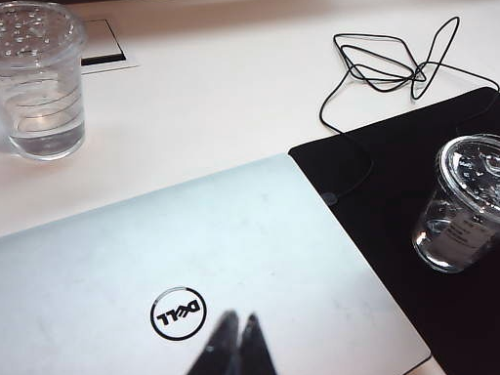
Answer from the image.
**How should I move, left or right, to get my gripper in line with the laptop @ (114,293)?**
left

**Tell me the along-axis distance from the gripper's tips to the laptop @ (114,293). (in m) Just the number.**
0.18

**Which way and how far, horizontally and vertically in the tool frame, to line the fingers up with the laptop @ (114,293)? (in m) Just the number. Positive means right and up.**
-0.12, -0.18

